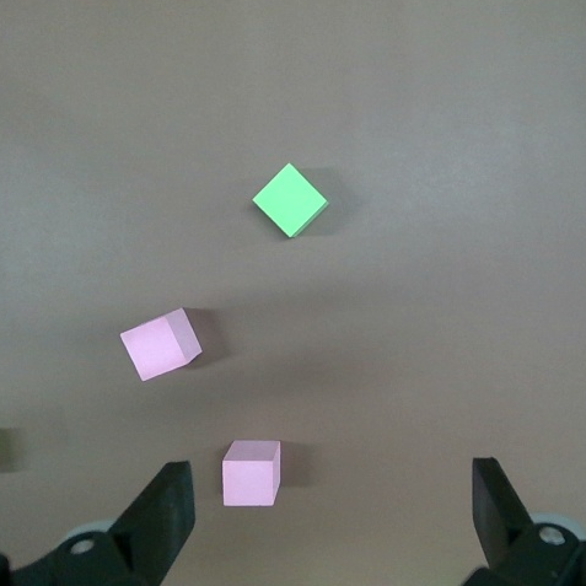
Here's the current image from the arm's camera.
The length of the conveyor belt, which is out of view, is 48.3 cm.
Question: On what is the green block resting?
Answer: On a plain greyish surface

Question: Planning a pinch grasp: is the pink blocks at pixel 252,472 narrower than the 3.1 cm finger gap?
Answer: No.

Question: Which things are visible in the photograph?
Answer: The photograph shows several coloured blocks on a plain surface and two dark gripper fingers.

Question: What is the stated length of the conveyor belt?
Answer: 48.3 cm

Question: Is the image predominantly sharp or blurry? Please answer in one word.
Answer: Sharp

